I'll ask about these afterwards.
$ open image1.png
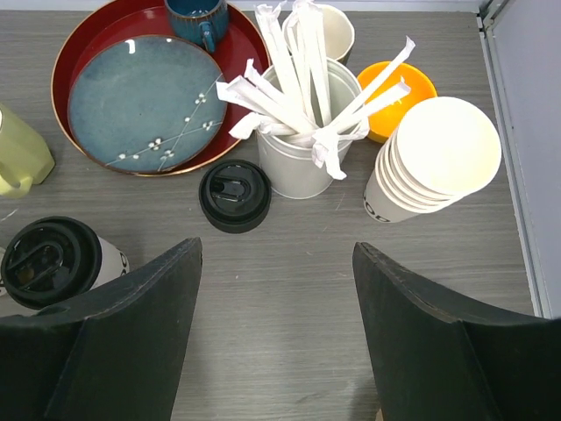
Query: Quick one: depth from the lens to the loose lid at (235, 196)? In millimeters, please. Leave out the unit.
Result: 409
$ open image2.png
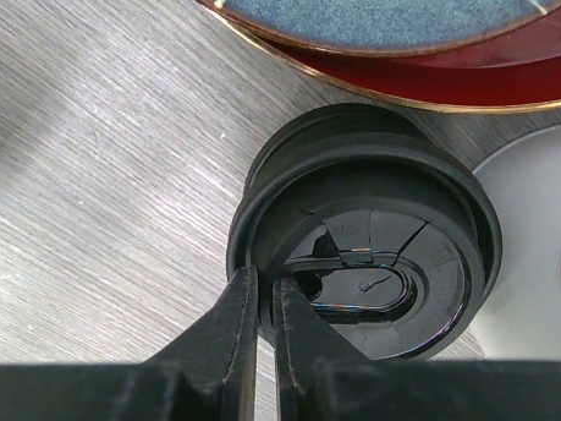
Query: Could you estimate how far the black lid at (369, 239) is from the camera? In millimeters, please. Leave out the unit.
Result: 134
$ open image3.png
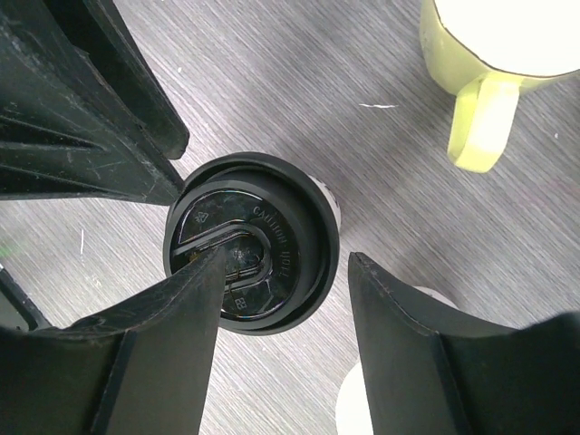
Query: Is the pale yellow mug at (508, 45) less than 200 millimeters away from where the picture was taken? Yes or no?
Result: Yes.
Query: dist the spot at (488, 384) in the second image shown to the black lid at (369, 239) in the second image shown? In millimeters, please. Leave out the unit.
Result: 101
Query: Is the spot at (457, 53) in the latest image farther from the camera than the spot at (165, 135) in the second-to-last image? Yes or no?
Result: No.
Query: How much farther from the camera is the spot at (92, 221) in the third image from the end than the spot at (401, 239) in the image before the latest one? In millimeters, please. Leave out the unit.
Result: 308
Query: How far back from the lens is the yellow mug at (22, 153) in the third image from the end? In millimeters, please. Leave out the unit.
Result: 389
